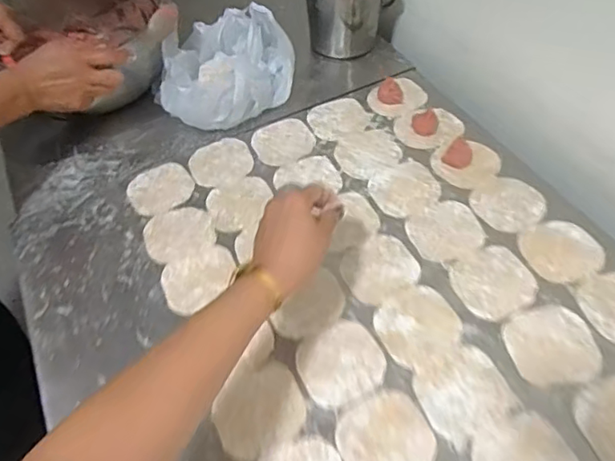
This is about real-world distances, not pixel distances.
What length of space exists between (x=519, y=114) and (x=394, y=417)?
417 mm

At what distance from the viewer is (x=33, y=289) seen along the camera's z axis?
64.0 cm

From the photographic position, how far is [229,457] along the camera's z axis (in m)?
0.516

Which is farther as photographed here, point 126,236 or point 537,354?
point 126,236

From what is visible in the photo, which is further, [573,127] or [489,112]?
[489,112]

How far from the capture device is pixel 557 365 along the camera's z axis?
565mm

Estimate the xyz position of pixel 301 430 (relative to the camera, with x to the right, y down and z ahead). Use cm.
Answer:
(-0.7, 17.8, 53.2)

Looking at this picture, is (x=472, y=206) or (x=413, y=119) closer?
(x=472, y=206)

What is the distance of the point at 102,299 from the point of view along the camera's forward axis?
622 mm

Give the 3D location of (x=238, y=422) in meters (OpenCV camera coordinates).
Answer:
(-0.064, 0.172, 0.534)

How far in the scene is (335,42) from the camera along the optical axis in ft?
2.880

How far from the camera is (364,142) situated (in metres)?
0.759

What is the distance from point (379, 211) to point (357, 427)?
0.256 m

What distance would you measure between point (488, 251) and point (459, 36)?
30.9 centimetres

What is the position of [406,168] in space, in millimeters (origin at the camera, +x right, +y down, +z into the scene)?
(125, -80, 728)

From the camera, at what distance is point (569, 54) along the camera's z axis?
2.193ft

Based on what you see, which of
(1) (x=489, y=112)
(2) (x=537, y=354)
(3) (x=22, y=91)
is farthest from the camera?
(1) (x=489, y=112)

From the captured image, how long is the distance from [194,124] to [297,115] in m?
0.148

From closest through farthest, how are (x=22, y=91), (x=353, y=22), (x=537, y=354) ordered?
(x=537, y=354) → (x=22, y=91) → (x=353, y=22)

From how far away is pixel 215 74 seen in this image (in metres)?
0.800

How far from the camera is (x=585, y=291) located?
60.7cm

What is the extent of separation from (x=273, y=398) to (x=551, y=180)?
16.79 inches

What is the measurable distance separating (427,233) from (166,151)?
36.3cm
